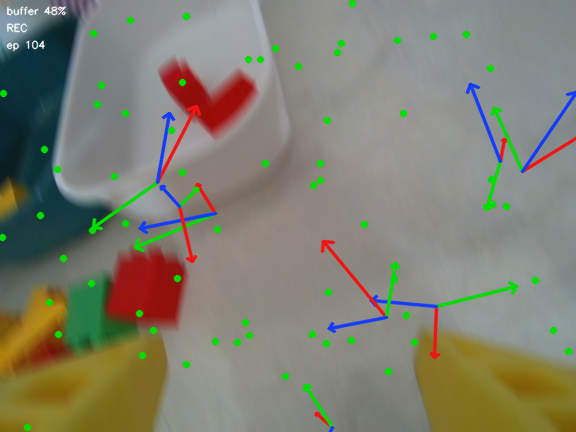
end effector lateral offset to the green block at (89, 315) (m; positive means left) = 0.124
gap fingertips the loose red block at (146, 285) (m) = 0.145
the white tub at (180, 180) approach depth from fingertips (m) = 0.133
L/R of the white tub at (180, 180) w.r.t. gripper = left
